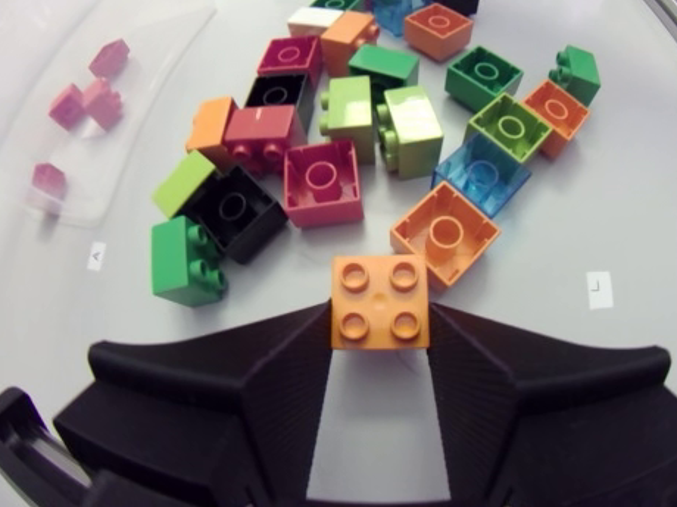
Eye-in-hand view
Input: Sweeping a vertical line from the image's left edge toward its right, would it reach the red duplo brick at <264, 128> before the green brick at <483, 77>?
Output: yes
Input: If the image were rotated 180 degrees in its own plane, which side of the green brick at <483, 77> would the orange brick at <378, 282> be on, left or right?
Output: right
Input: Would a leftward swipe starting at the red duplo brick at <264, 128>, as seen by the camera, head toward the orange brick at <378, 282>?
Output: no
Input: Leaving out the nearer of the orange brick at <378, 282> and the green brick at <483, 77> to the camera, is the green brick at <483, 77> the one left?
Output: yes
